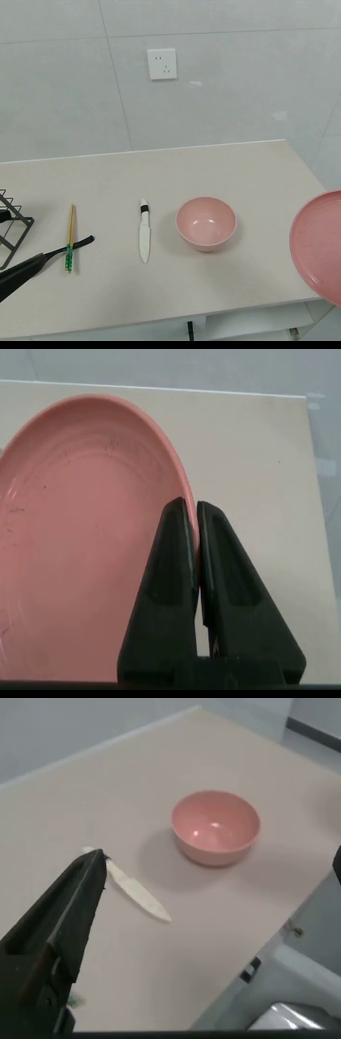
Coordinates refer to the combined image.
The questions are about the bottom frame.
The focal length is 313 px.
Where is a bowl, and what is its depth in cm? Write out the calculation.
Position in the image: (216, 826)
Edges: (173, 828), (258, 828)
Size in the image = 258 - 173 = 85 px
True size: about 14.1 cm
Distance = focal length * true size / size in the image = 313 * 14.1 / 85 = 51.9 cm
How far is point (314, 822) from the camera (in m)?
0.646
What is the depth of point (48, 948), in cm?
8.1
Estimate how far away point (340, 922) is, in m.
0.955
